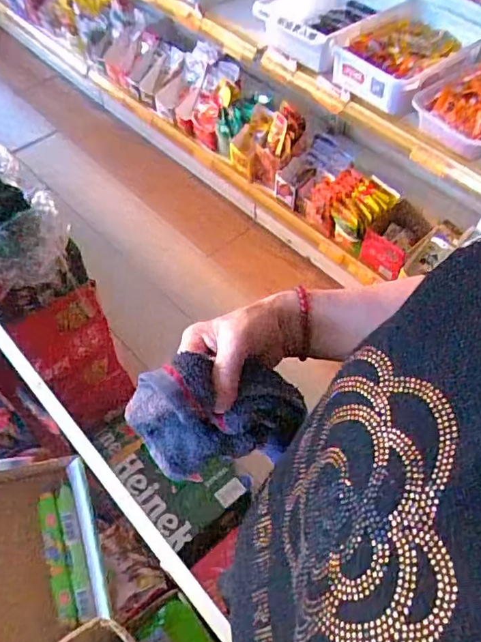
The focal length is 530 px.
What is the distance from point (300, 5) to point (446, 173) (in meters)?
0.629

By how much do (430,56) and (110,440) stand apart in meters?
1.245

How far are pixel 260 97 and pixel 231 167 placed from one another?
0.827 ft

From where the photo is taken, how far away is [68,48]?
245.5 cm

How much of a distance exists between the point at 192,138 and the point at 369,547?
78.47 inches

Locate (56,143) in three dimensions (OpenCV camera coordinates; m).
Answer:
(-0.735, -0.708, 2.247)

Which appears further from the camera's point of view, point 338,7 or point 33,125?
point 33,125

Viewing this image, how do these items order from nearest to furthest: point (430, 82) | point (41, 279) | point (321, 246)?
point (41, 279) < point (430, 82) < point (321, 246)

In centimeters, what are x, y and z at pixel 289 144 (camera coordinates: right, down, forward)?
(15.9, -55.9, 173.2)

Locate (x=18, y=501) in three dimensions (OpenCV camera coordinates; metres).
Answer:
(-0.249, 0.203, 0.608)

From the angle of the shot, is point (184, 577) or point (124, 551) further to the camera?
point (124, 551)

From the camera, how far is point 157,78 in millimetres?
2091

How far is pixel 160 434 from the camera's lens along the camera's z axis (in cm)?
40.5

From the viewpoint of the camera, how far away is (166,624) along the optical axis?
572mm

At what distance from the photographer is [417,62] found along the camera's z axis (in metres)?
1.380

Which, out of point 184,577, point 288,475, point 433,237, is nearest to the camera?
point 288,475

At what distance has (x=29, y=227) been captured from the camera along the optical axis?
0.784 meters

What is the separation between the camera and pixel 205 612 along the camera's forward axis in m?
0.490

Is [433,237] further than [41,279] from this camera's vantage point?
Yes

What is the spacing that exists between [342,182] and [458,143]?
0.442 meters

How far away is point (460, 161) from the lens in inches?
50.66

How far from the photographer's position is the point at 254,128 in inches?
69.80

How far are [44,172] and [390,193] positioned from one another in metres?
1.405
